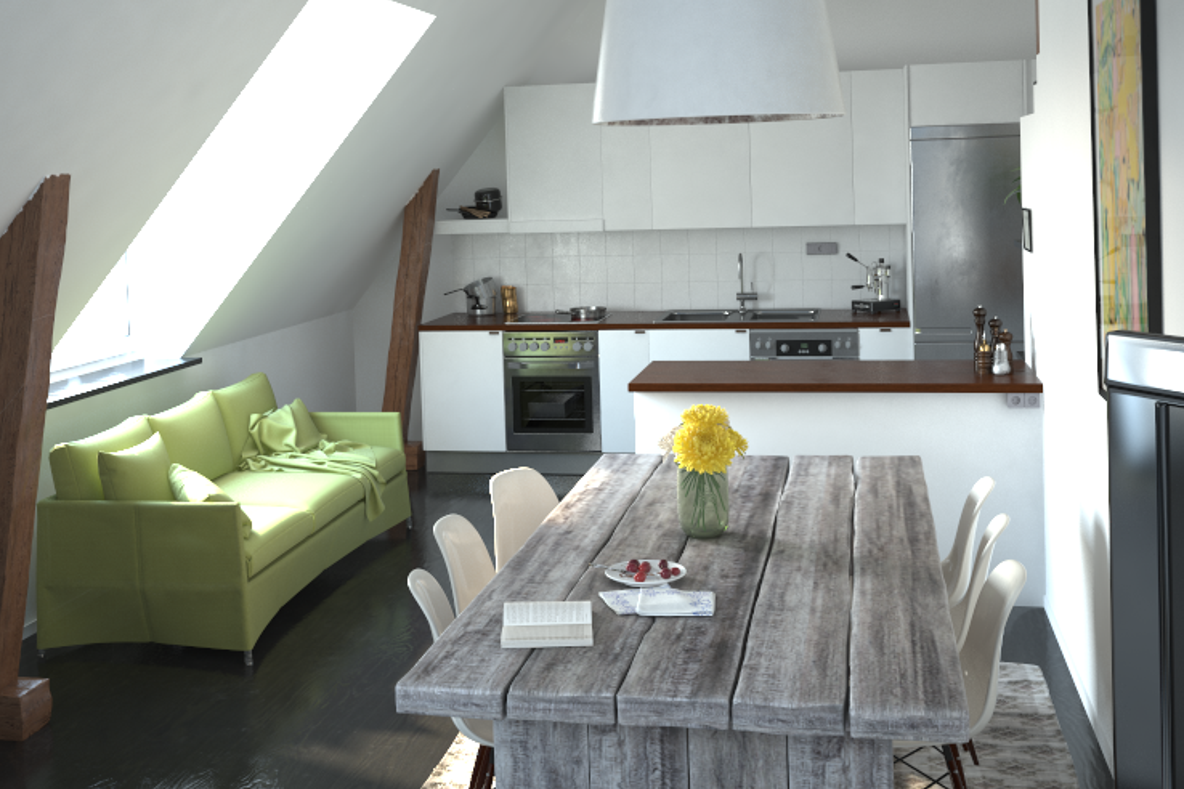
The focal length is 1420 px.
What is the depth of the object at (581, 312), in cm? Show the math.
Opposite edges: (555, 313), (606, 313)
Physical size ~ 32.0 cm
Apparent size = 606 - 555 = 51 px
Distance from the camera = focal length * physical size / apparent size = 1420 * 32.0 / 51 = 891.0 cm
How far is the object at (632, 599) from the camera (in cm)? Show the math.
Opposite edges: (600, 598), (675, 595)
Physical size ~ 18.2 cm
Apparent size = sqrt((675 - 600)**2 + (598 - 595)**2) = 75 px
Distance from the camera = focal length * physical size / apparent size = 1420 * 18.2 / 75 = 344.6 cm
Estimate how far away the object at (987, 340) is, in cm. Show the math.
Opposite edges: (983, 306), (984, 375)
Physical size ~ 29.5 cm
Apparent size = sqrt((984 - 983)**2 + (375 - 306)**2) = 69 px
Distance from the camera = focal length * physical size / apparent size = 1420 * 29.5 / 69 = 607.1 cm
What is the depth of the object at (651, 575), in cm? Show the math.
Opposite edges: (604, 573), (686, 573)
Physical size ~ 20.6 cm
Apparent size = 686 - 604 = 82 px
Distance from the camera = focal length * physical size / apparent size = 1420 * 20.6 / 82 = 356.7 cm
